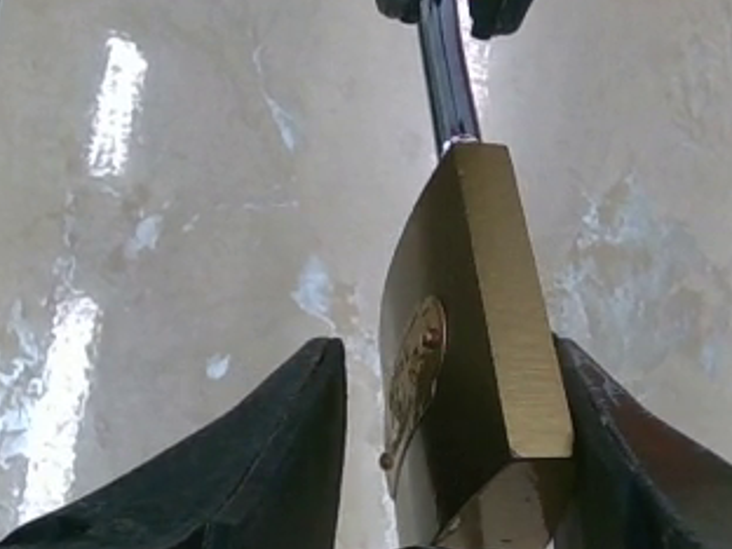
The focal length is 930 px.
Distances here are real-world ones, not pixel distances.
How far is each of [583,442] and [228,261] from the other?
279mm

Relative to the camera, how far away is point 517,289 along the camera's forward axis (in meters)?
0.117

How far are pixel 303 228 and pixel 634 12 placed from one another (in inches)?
6.90

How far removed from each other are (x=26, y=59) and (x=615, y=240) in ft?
0.822

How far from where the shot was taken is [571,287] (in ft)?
1.248

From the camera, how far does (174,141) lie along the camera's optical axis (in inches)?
14.82

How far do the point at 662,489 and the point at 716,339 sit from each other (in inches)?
12.68

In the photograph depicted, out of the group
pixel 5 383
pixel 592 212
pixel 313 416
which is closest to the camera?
pixel 313 416

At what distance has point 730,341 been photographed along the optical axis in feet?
1.254

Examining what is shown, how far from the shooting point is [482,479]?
0.367 ft

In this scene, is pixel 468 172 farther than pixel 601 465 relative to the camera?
Yes

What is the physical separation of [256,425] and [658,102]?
1.093 feet

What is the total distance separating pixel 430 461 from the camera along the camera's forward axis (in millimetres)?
129

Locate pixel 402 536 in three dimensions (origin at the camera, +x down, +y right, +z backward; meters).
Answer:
(0.039, 0.006, -0.138)

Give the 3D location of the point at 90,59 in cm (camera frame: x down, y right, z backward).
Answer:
(-8.6, -11.0, -37.8)

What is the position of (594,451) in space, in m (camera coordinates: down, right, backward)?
(0.019, 0.025, -0.099)

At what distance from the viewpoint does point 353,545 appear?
1.185 ft

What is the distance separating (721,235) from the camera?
38.8cm

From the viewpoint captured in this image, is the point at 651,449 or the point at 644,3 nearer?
the point at 651,449

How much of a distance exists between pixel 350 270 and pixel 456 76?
239 millimetres

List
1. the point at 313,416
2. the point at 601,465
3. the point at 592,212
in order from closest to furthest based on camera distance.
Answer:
the point at 601,465, the point at 313,416, the point at 592,212

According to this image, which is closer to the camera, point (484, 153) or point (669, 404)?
point (484, 153)

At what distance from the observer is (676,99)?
1.293 feet
